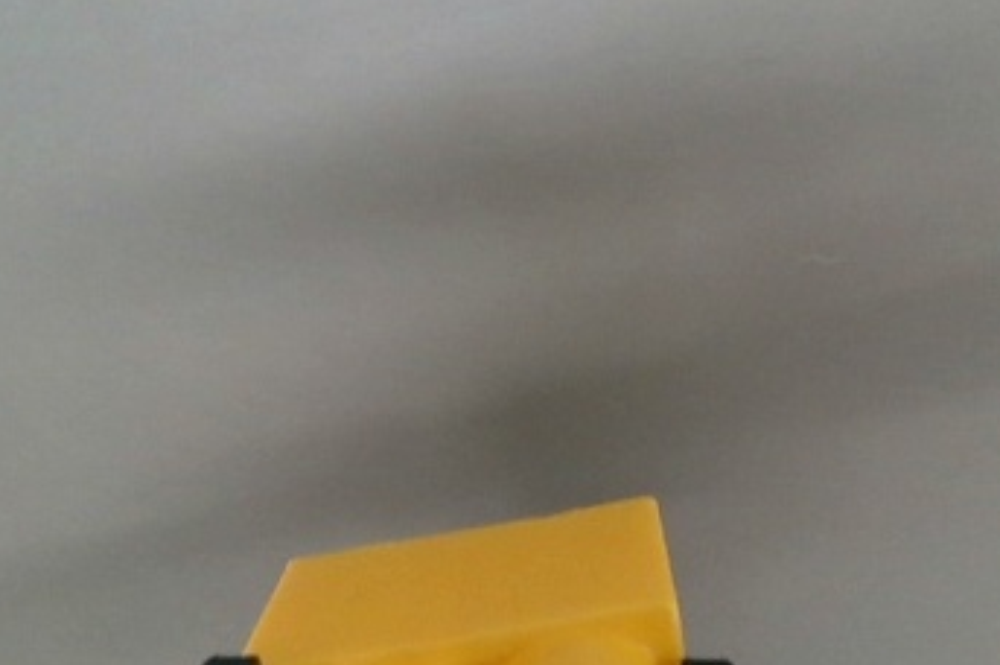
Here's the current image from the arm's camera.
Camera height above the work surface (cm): 28
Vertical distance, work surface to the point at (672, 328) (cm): 0
